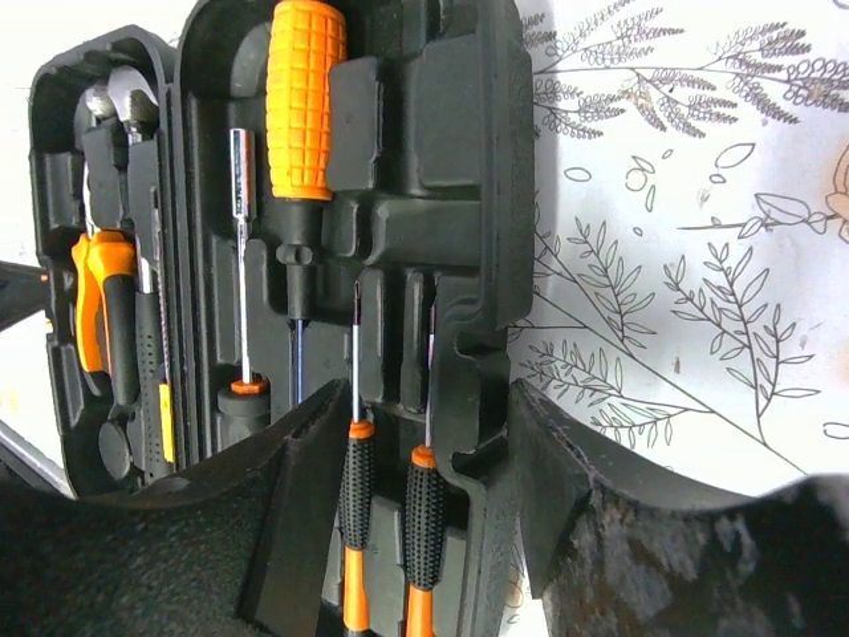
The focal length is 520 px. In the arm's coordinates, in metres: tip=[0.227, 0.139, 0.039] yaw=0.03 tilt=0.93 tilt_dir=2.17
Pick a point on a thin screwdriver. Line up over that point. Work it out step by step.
Thin screwdriver: at (426, 485)
Spot straight below the gripper: (428, 388)
Offset right in the image ≈ -0.005 m
Offset up in the image ≈ -0.033 m
Image right, in the arm's axes = (cos(yaw), sin(yaw)) = (cos(0.03), sin(0.03)) = (1.000, 0.030)
Image up, in the arm's axes = (-sin(yaw), cos(yaw)) = (-0.030, 1.000)
Move = offset right * image right + offset up * image up = -0.005 * (1.000, 0.030) + (-0.033) * (-0.030, 1.000) = (-0.004, -0.033) m
Target = tip + move = (0.227, 0.139) + (-0.004, -0.033) = (0.223, 0.106) m
Distance to move = sqrt((-0.004)^2 + (-0.033)^2) = 0.033 m
Lined up before the move (within 0.02 m)? 0.033 >= 0.02, so no
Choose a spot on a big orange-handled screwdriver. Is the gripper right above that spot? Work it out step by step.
Big orange-handled screwdriver: at (308, 29)
Spot straight below the gripper: (428, 388)
Offset right in the image ≈ -0.041 m
Offset up in the image ≈ 0.106 m
Image right, in the arm's axes = (cos(yaw), sin(yaw)) = (cos(0.03), sin(0.03)) = (1.000, 0.030)
Image up, in the arm's axes = (-sin(yaw), cos(yaw)) = (-0.030, 1.000)
Move = offset right * image right + offset up * image up = -0.041 * (1.000, 0.030) + 0.106 * (-0.030, 1.000) = (-0.044, 0.105) m
Target = tip + move = (0.227, 0.139) + (-0.044, 0.105) = (0.183, 0.244) m
Distance to move = sqrt((-0.044)^2 + 0.105^2) = 0.114 m
Lined up (within 0.02 m)? 0.114 >= 0.02, so no
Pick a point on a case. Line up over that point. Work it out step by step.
Case: at (429, 218)
Spot straight below the gripper: (428, 388)
Offset right in the image ≈ -0.010 m
Offset up in the image ≈ 0.049 m
Image right, in the arm's axes = (cos(yaw), sin(yaw)) = (cos(0.03), sin(0.03)) = (1.000, 0.030)
Image up, in the arm's axes = (-sin(yaw), cos(yaw)) = (-0.030, 1.000)
Move = offset right * image right + offset up * image up = -0.010 * (1.000, 0.030) + 0.049 * (-0.030, 1.000) = (-0.011, 0.049) m
Target = tip + move = (0.227, 0.139) + (-0.011, 0.049) = (0.216, 0.188) m
Distance to move = sqrt((-0.011)^2 + 0.049^2) = 0.050 m
Lined up before the move (within 0.02 m)? 0.050 >= 0.02, so no
